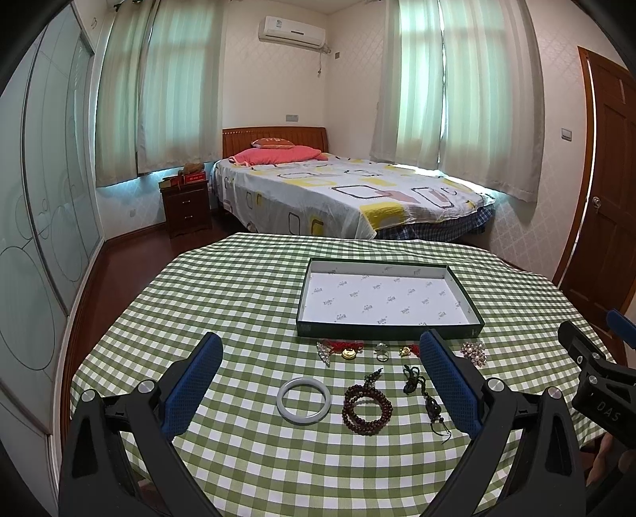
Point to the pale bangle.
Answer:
(303,401)

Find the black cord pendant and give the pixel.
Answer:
(423, 391)

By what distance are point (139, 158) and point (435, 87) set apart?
2.693 m

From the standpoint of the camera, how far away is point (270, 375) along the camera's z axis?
31.5 centimetres

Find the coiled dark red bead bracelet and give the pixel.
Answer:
(367, 409)

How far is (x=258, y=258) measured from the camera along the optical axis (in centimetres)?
61.1

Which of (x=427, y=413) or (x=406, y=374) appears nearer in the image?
(x=427, y=413)

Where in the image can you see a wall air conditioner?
(292, 28)

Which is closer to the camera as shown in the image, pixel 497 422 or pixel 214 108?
pixel 497 422

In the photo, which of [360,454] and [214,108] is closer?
[360,454]

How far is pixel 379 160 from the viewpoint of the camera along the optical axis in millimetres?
2229

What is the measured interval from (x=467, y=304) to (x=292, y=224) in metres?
0.870

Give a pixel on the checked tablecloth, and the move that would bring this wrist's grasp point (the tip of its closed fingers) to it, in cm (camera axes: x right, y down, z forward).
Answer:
(247, 302), offset (-14.5, 3.5, 32.6)

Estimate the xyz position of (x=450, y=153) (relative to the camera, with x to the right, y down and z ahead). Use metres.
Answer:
(1.047, -0.916, 1.633)

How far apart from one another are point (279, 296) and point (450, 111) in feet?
6.516

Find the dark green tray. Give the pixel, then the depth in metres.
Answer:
(387, 330), 0.363 metres

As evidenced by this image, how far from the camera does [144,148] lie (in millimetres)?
1618

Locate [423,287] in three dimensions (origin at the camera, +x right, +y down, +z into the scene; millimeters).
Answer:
(228, 47, 511)

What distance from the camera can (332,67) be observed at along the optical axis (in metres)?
2.336

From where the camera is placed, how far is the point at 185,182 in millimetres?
1876

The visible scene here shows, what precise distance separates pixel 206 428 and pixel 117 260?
84.42 inches

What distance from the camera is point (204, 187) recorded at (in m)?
1.959

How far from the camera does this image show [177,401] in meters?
0.064
